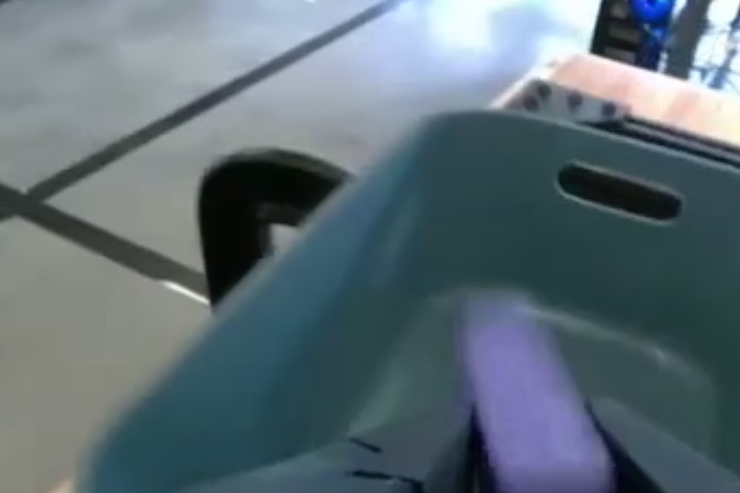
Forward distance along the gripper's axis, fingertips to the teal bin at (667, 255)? Something like 14.7 cm.
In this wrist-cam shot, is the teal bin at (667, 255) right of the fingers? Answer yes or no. yes
